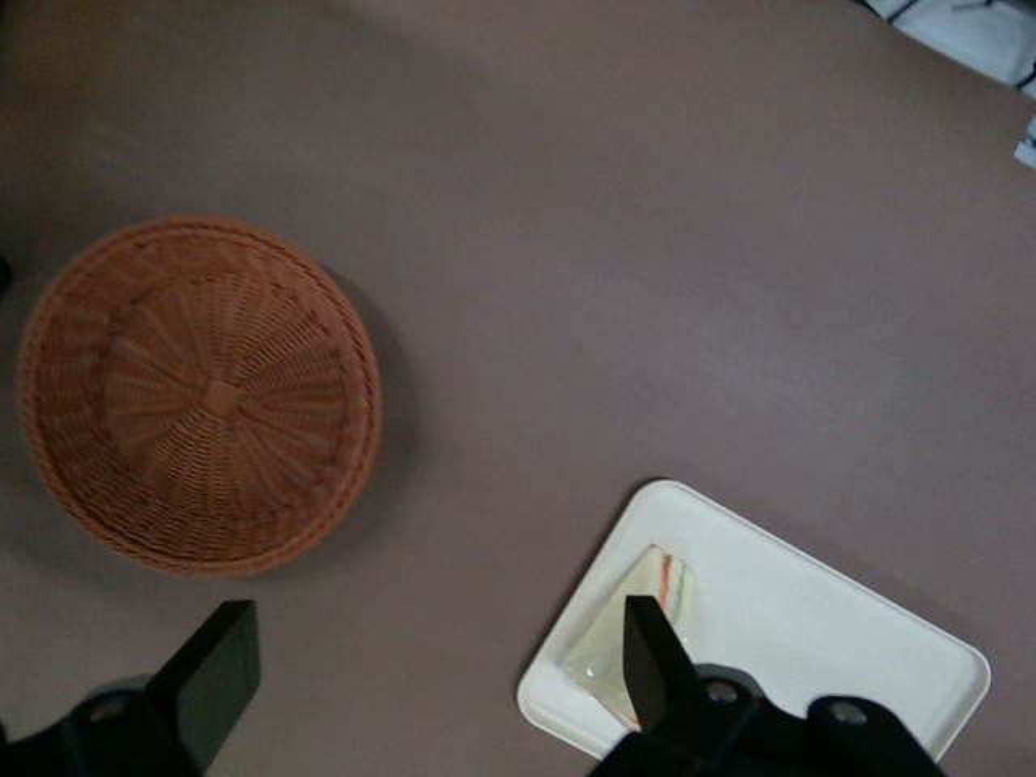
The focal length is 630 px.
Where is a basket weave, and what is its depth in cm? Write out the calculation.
Position in the image: (203, 384)
Edge pixels: (21, 397), (381, 397)
Size in pixels = 381 - 21 = 360 px
True size ≈ 29.1 cm
Depth = focal length · true size / size in pixels = 630 · 29.1 / 360 = 50.9 cm
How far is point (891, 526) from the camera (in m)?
0.564
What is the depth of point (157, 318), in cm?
54.1
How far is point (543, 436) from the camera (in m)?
0.560
